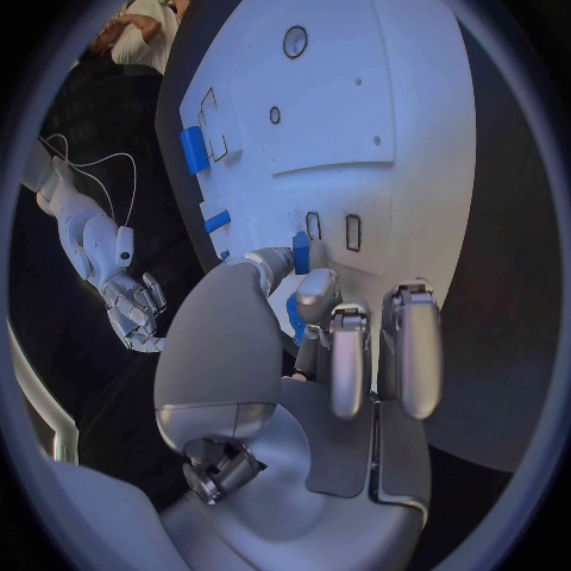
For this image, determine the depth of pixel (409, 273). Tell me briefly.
Pixel (409, 273) lies at roughly 0.102 metres from the camera.
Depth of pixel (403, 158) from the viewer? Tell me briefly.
From the lens, pixel (403, 158) is about 0.072 metres away.
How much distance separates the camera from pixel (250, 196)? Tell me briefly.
The range from the camera to pixel (250, 196) is 0.187 metres.
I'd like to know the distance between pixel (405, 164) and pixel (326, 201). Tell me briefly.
The actual distance between pixel (405, 164) and pixel (326, 201) is close to 0.062 metres.
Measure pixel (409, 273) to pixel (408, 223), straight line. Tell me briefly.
Pixel (408, 223) lies at a distance from pixel (409, 273) of about 0.031 metres.
